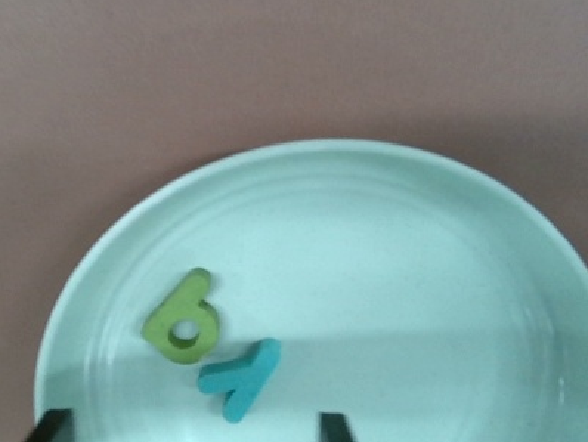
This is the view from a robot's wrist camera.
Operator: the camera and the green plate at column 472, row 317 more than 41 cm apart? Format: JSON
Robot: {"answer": false}
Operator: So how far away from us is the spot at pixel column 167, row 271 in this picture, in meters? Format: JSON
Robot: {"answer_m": 0.197}
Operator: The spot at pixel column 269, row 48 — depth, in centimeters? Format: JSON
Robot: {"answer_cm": 18.6}
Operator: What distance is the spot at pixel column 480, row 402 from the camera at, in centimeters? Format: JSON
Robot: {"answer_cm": 22.3}
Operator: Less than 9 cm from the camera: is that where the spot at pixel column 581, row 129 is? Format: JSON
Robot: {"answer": false}
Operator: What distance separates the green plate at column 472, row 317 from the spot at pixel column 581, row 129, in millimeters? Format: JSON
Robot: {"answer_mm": 74}
